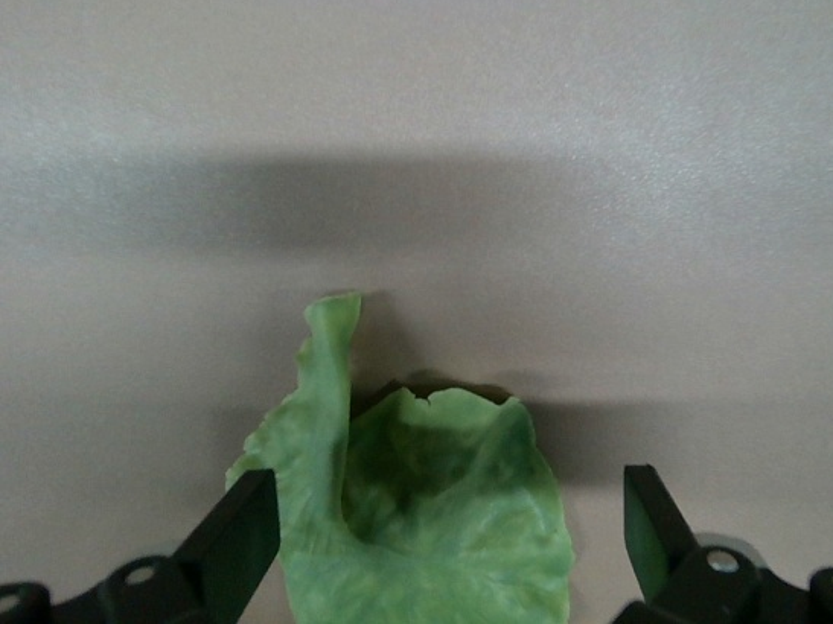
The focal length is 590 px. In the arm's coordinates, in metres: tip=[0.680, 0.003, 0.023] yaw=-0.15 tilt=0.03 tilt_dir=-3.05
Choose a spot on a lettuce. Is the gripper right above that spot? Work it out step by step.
Lettuce: pixel (411, 518)
Spot straight below the gripper: (456, 451)
Error right in the image: about -0.014 m
Error up in the image: about -0.021 m
Image right, in the arm's axes = (cos(yaw), sin(yaw)) = (cos(-0.15), sin(-0.15)) = (0.989, -0.149)
Image up, in the arm's axes = (-sin(yaw), cos(yaw)) = (0.149, 0.989)
Move = error right * image right + error up * image up = -0.014 * (0.989, -0.149) + (-0.021) * (0.149, 0.989) = (-0.017, -0.019) m
Goal = tip + move = (0.680, 0.003) + (-0.017, -0.019) = (0.663, -0.016) m
Distance to move = sqrt((-0.017)^2 + (-0.019)^2) = 0.025 m
Lined up (within 0.02 m)? 0.025 >= 0.02, so no
